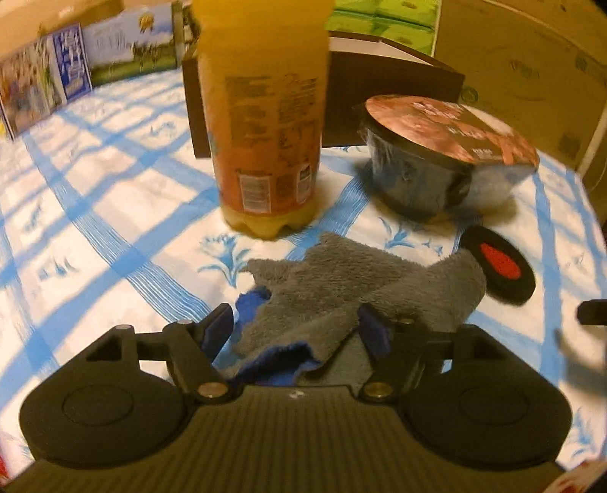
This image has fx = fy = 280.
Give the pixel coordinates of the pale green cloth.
I don't see any pale green cloth in this image.

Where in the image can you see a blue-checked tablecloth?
(x=113, y=197)

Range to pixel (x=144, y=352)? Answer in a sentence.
From the lens, pixel (x=144, y=352) is about 8.4 centimeters away.

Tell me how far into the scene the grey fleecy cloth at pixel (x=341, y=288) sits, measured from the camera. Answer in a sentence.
Judging by eye, the grey fleecy cloth at pixel (x=341, y=288) is 15.0 centimeters from the camera.

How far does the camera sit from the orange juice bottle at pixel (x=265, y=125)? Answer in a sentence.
The orange juice bottle at pixel (x=265, y=125) has a depth from the camera of 15.8 centimeters.

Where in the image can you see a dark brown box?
(x=383, y=76)

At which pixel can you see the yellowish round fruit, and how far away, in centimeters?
This image doesn't seem to have a yellowish round fruit in it.

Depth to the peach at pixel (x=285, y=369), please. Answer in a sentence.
I can't spot any peach.

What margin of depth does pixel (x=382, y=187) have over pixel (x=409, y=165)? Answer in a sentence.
Relative to the camera, pixel (x=382, y=187) is deeper than pixel (x=409, y=165) by 4.9 centimeters.

